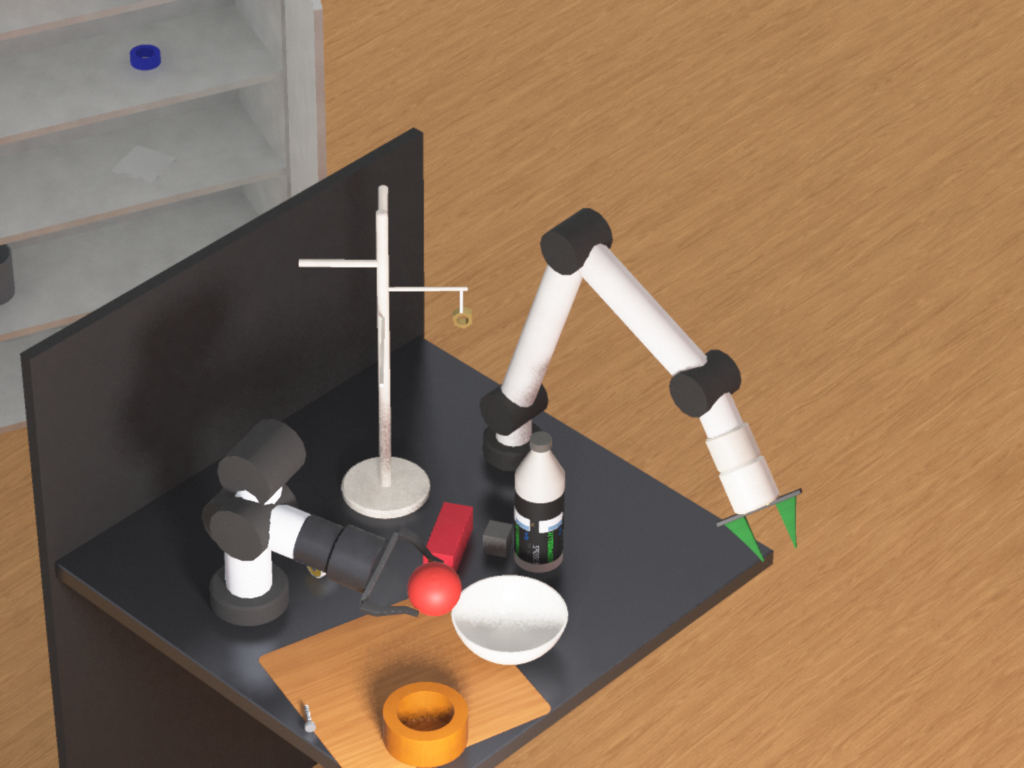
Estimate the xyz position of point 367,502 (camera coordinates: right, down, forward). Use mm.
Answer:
(-204, 167, 5096)

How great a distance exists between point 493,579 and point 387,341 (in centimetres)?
35.9

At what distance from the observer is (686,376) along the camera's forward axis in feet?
15.897

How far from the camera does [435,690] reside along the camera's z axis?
474.7 cm

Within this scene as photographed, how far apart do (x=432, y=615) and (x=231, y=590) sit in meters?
0.330

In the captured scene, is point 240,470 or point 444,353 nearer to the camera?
point 240,470

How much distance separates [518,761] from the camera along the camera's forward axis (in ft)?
18.879

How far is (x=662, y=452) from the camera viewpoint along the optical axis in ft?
20.866

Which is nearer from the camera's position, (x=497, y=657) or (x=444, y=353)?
(x=497, y=657)

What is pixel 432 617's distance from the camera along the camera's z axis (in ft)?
16.171

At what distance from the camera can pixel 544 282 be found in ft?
16.176

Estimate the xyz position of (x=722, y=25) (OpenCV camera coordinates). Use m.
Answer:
(0.434, -0.739, 7.436)

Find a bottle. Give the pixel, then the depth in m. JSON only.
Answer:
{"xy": [539, 508], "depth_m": 4.932}

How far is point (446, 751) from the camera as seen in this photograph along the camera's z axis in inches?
184.84

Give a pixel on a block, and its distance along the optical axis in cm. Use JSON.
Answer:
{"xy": [451, 533], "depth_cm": 500.3}

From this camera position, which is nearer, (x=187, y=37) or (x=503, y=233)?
(x=187, y=37)

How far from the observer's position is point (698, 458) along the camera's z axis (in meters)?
6.348

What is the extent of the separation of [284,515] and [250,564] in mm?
141

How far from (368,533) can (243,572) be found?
221mm
